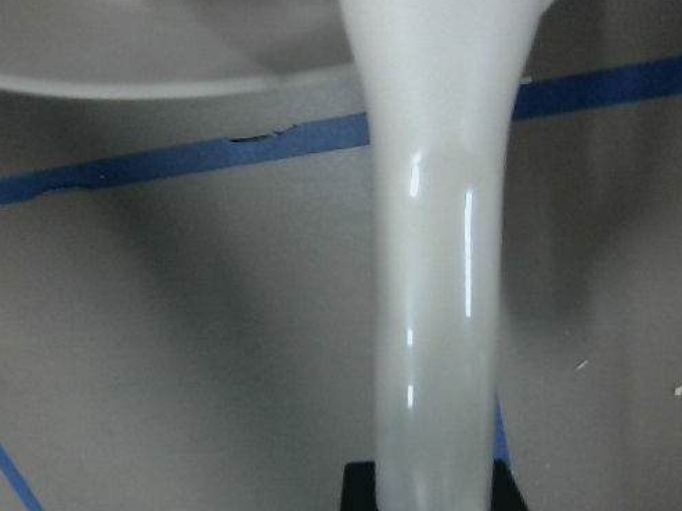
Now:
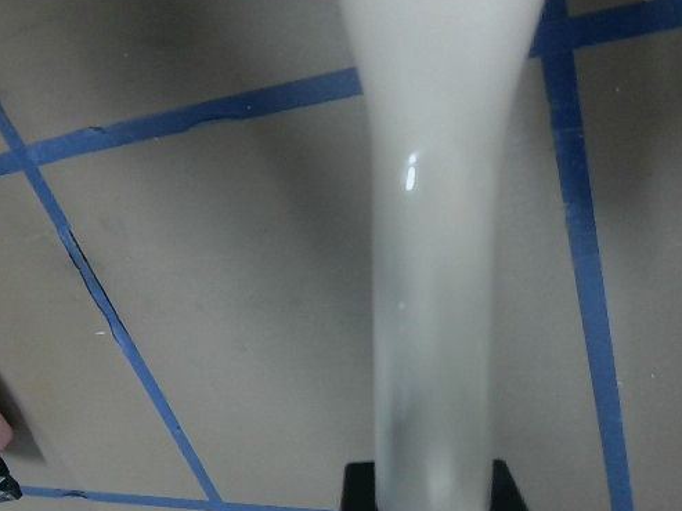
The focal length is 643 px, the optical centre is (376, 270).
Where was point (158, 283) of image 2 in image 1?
[10, 362]
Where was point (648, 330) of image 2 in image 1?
[540, 420]
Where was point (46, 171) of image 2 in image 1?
out of view
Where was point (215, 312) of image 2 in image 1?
[76, 394]
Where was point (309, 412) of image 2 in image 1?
[187, 499]
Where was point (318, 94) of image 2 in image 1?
[179, 166]
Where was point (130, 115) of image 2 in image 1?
out of view
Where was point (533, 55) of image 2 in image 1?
hidden
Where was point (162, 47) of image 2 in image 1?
out of view
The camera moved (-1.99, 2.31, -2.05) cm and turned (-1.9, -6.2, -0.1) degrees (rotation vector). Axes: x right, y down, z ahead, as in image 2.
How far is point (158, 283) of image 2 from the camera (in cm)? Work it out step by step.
Match in image 1: (10, 362)
Lens distortion: small
Without the rotation = (10, 362) rotated by (1.9, 6.2, 0.1) degrees = (98, 336)
Disparity in x = 98 - 158 = -60 px
Pixels from centre = 98 - 376 = -278 px
Depth = (focal length * move right - pixels from centre * move ahead) / disparity = (643 * (-1.99) - (-278) * (-2.05)) / (-60) = (-1279.57 - 569.9) / (-60) = -1849.47 / (-60) = 30.8 cm
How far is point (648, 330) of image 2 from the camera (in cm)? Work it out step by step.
Match in image 1: (540, 420)
Lens distortion: small
Without the rotation = (540, 420) rotated by (1.9, 6.2, 0.1) degrees = (615, 403)
Disparity in y = 403 - 330 = 73 px
Pixels from centre = 403 - 270 = 133 px
Depth = (focal length * move down - pixels from centre * move ahead) / disparity = (643 * 2.31 - 133 * (-2.05)) / 73 = (1485.33 - (-272.65)) / 73 = 1757.98 / 73 = 24.1 cm
